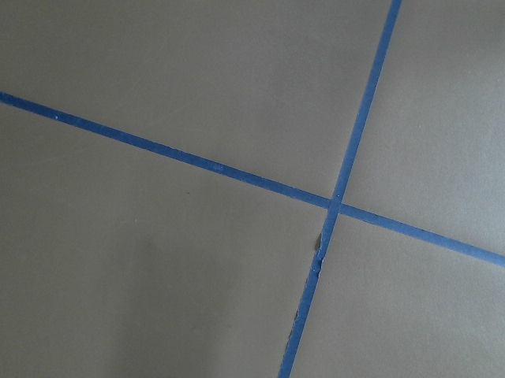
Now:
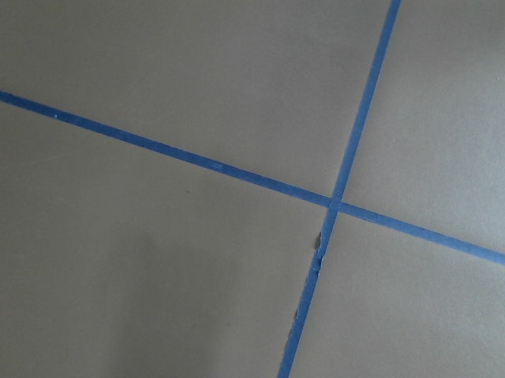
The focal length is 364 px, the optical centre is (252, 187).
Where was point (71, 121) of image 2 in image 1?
[71, 122]
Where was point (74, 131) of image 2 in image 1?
[75, 132]
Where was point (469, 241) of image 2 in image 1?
[469, 242]
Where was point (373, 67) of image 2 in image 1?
[373, 68]
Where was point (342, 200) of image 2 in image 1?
[343, 201]
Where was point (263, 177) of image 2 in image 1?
[263, 179]
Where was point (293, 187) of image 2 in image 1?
[294, 188]
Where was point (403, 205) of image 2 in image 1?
[403, 207]
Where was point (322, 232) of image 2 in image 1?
[322, 234]
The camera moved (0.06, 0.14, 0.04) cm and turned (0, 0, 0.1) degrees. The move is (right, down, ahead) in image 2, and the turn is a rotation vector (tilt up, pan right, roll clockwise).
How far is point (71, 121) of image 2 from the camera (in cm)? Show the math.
Match in image 1: (71, 122)
Lens distortion: small
With the camera's turn undone = (71, 122) rotated by (0, 0, -0.1) degrees = (71, 122)
Shift in y = 122 − 121 = 1 px, too small to triangulate
Depth ≈ 36.2 cm
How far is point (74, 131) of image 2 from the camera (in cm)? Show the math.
Match in image 1: (75, 132)
Lens distortion: small
With the camera's turn undone = (75, 132) rotated by (0, 0, -0.1) degrees = (75, 132)
Shift in x = 75 − 74 = 1 px, too small to triangulate
Depth ≈ 36.2 cm
